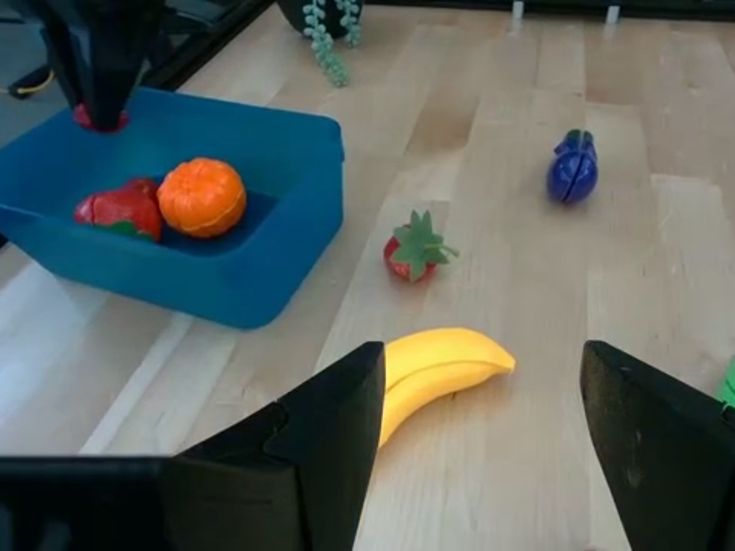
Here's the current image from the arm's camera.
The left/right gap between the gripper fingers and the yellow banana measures 0.5 inches left.
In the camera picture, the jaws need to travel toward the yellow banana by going down.
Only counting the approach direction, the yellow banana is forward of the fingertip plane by 3.9 inches.
